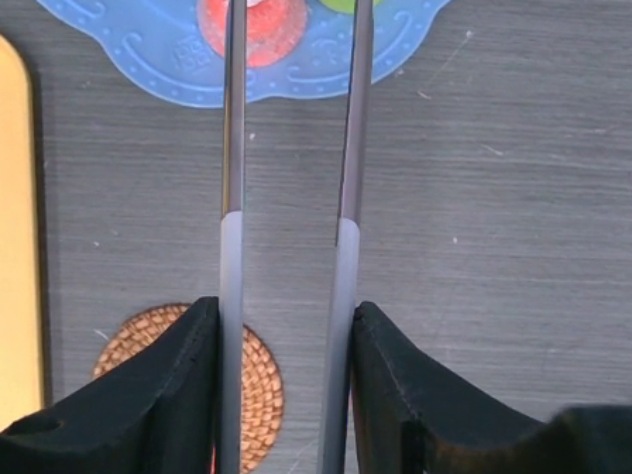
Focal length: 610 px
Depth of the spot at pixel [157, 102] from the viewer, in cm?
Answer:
Looks like 32.5 cm.
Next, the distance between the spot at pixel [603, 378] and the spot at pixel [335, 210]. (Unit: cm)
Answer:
roughly 17.9 cm
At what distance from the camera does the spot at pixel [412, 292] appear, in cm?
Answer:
I'd estimate 33.9 cm.
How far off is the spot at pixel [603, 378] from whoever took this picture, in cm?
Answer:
Its depth is about 34.7 cm.
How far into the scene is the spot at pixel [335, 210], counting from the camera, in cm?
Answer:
I'd estimate 33.4 cm.
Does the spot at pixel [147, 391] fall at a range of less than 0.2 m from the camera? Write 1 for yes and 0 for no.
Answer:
1
